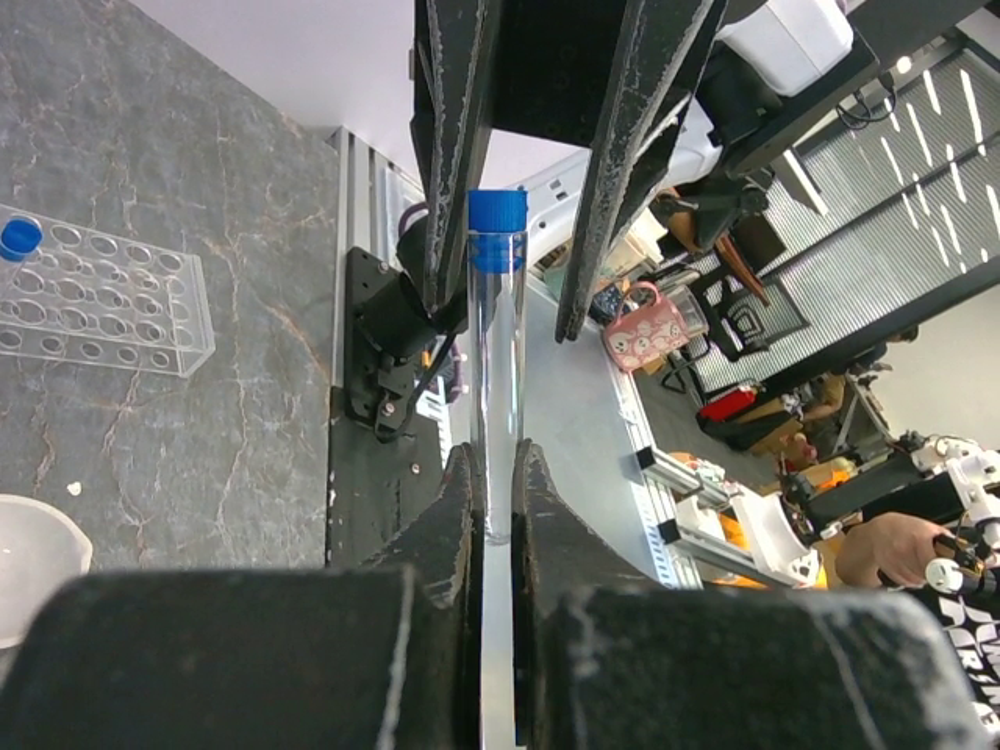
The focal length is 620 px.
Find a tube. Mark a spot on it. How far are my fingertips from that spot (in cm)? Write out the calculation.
Where the fingertips would meet: at (501, 454), depth ≈ 14.9 cm
Tube: at (497, 211), depth ≈ 12.4 cm
Forward = object depth - fingertip depth = 12.4 - 14.9 = -2.5 cm
Right of the fingertips ≈ -0.1 cm
Down from the fingertips ≈ -5.2 cm
Straight-line distance = sqrt(forward^2 + right^2 + down^2) = sqrt((-2.5)^2 + (-0.1)^2 + (-5.2)^2) = 5.8 cm
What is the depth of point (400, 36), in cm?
63.8
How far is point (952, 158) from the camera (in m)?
3.69
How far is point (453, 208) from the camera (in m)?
0.13
